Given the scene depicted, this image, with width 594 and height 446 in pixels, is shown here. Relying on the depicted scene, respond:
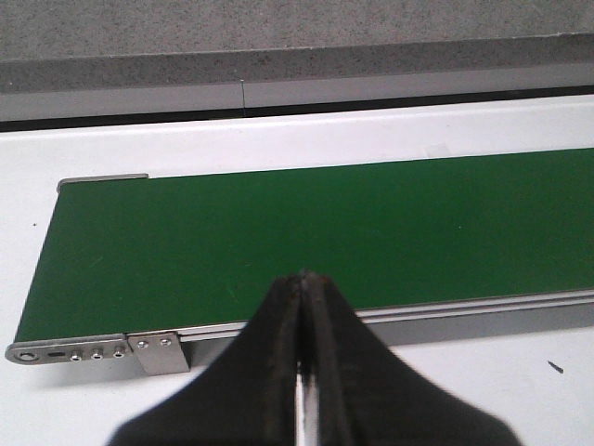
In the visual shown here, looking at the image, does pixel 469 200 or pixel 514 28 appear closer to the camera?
pixel 469 200

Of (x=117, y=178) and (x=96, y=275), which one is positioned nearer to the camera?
(x=96, y=275)

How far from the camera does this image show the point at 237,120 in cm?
56.7

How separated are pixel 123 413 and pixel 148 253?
0.120 m

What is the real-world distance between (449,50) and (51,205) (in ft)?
1.526

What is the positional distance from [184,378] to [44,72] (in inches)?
13.92

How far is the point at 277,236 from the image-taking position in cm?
37.1

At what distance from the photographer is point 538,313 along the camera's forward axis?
0.406 m

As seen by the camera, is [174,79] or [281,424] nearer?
[281,424]

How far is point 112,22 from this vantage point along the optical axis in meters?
0.526

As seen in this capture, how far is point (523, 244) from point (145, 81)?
0.416m

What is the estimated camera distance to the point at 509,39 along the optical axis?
523mm

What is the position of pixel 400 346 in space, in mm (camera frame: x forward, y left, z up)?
(385, -87, -121)

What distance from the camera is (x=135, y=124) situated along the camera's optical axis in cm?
57.2

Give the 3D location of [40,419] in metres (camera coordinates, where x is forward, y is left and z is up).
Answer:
(0.340, 0.191, -0.161)

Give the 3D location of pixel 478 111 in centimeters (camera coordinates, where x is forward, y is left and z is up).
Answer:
(58.8, -23.2, 11.6)

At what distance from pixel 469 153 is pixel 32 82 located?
495 millimetres

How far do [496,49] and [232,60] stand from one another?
30.3cm

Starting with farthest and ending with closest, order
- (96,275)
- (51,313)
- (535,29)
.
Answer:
(535,29) → (96,275) → (51,313)

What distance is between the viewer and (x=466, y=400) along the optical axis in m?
0.355

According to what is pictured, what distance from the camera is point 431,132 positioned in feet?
1.839

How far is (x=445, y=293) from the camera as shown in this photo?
338 mm

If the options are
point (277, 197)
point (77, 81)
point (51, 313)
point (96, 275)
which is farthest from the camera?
point (77, 81)
